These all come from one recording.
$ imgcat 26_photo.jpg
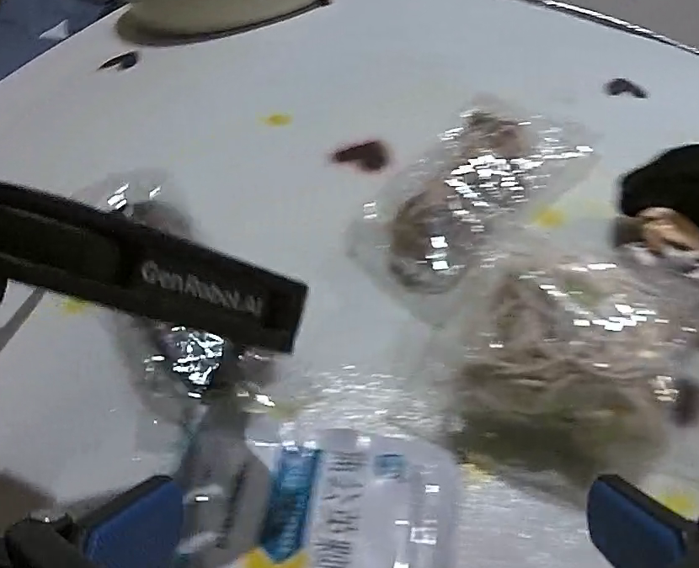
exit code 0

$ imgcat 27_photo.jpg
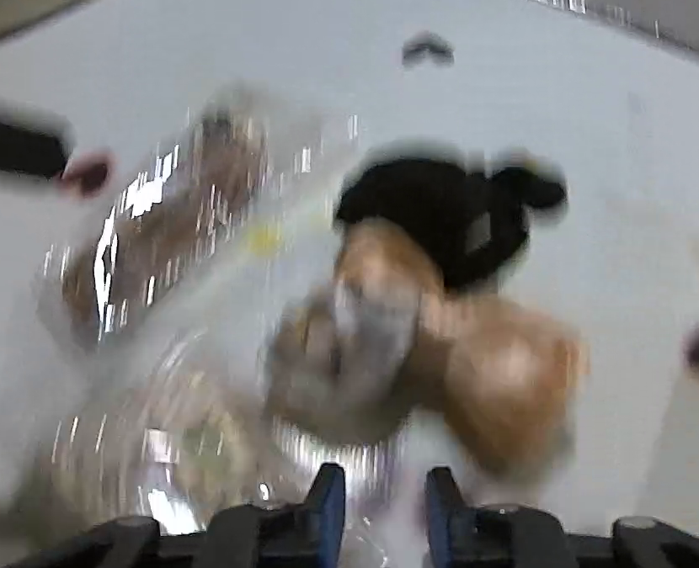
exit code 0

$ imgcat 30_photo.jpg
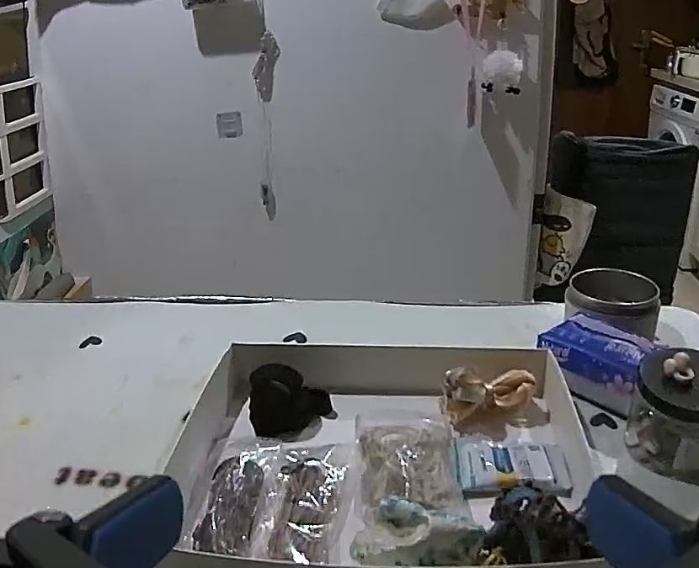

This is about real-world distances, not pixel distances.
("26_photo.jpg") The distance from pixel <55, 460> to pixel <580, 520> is 193 millimetres.
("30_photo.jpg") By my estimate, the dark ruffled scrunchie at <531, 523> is 380 millimetres from the camera.
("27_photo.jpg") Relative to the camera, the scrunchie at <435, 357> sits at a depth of 194 millimetres.
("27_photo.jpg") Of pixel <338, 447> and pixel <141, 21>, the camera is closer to pixel <338, 447>.
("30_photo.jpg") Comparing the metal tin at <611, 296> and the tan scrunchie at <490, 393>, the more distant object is the metal tin.
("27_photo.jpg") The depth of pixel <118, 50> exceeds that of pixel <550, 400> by 172 millimetres.
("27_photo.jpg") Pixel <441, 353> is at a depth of 194 millimetres.
